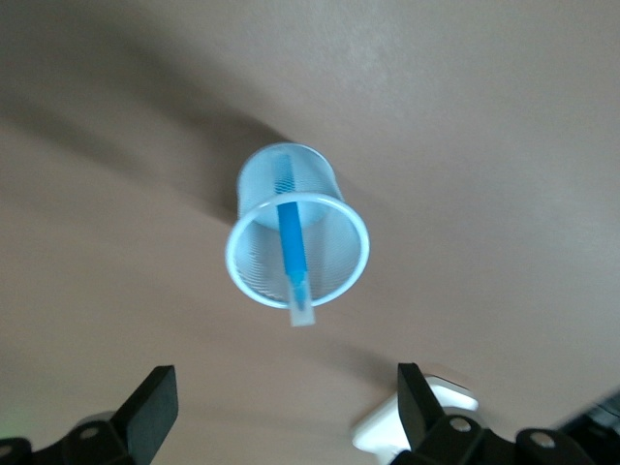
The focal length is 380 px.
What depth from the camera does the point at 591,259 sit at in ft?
1.370

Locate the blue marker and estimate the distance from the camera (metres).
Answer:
(291,254), 0.254 metres

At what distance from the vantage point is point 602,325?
493 millimetres

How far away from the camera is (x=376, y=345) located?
44.7 centimetres

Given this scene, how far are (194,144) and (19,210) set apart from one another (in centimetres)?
14.9

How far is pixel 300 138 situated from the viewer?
0.292 metres

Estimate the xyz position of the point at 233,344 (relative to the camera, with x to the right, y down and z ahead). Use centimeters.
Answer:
(-8.6, 12.1, 41.1)

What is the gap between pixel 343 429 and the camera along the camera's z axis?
0.543 m

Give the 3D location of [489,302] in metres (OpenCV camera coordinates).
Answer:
(0.206, 0.080, 0.434)

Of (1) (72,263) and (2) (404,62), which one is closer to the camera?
(2) (404,62)

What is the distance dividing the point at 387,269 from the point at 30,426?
1.491 feet

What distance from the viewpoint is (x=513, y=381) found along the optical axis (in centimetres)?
53.8

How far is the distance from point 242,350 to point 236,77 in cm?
28.7

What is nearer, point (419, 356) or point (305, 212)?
point (305, 212)

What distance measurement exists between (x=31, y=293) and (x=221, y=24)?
0.288 metres

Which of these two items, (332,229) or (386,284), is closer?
(332,229)

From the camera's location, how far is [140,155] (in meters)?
0.282

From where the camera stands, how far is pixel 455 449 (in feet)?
0.306
